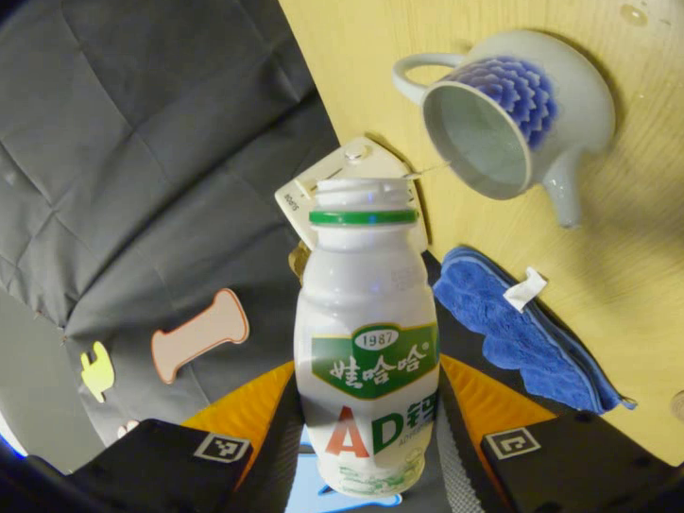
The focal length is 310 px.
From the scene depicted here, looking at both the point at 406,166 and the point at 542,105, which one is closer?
the point at 542,105

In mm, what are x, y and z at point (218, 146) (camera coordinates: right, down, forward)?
(-275, -266, 583)

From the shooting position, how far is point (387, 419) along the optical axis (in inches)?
4.06

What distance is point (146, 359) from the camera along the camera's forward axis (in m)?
0.650

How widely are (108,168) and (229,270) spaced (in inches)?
16.41

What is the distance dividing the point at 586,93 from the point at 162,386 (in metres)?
0.896

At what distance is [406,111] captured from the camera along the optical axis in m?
0.271

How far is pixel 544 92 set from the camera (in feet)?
0.265

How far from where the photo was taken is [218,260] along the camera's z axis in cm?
71.3

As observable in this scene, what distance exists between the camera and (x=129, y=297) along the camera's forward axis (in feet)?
2.439

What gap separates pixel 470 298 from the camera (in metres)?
0.408

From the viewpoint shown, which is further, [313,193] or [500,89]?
[313,193]

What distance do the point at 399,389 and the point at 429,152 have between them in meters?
0.278

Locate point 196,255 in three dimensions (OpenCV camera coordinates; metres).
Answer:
(-0.378, 0.003, 0.718)

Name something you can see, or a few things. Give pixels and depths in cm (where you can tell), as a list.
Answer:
- open teapot (512, 119): 8.6 cm
- water bottle (367, 332)

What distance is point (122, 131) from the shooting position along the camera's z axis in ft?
1.654

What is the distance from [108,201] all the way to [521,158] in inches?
31.88

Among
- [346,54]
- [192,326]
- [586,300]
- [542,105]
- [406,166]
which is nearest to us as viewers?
[542,105]
